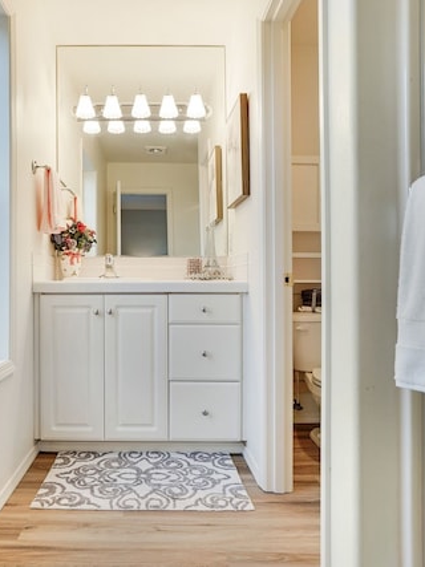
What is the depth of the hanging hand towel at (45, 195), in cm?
201.0
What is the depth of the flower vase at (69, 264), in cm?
235.4
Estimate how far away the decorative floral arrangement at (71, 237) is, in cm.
232.6
